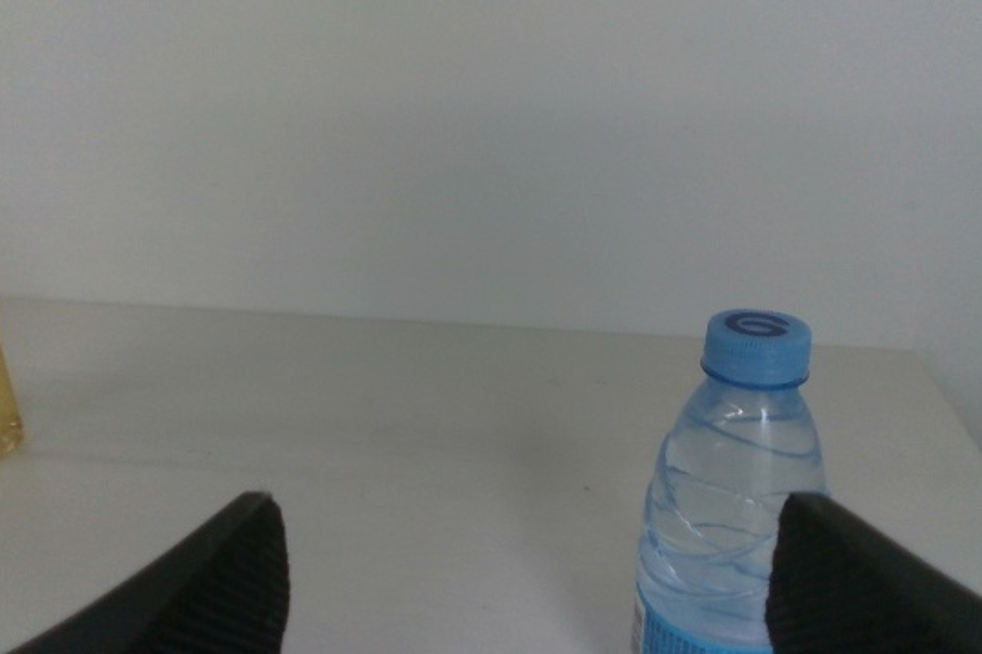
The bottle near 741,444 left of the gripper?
no
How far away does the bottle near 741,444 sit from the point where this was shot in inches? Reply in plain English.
The bottle near 741,444 sits about 9.7 inches away.
